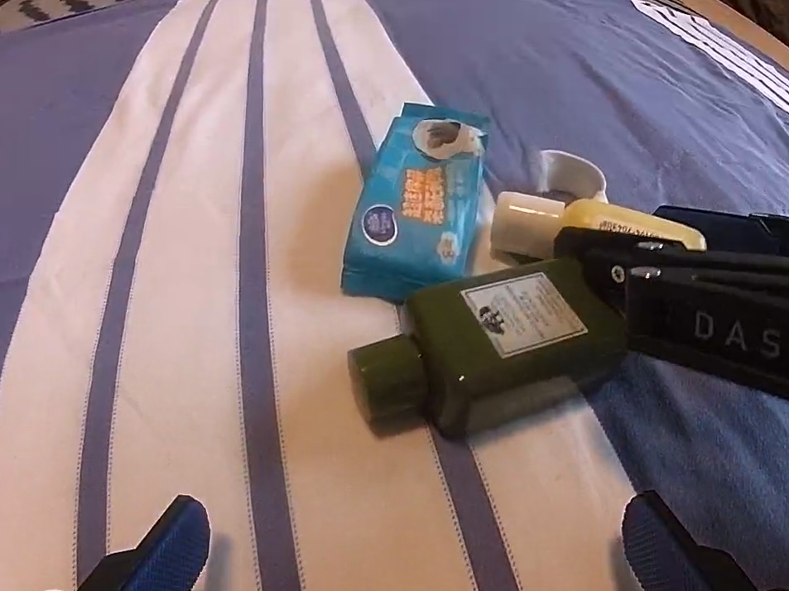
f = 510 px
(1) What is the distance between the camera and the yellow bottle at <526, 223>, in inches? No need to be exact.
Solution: 7 in
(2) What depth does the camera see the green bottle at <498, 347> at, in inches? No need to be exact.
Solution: 5 in
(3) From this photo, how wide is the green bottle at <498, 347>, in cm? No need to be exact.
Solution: 4 cm
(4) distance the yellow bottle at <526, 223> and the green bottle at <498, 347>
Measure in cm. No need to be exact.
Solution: 6 cm
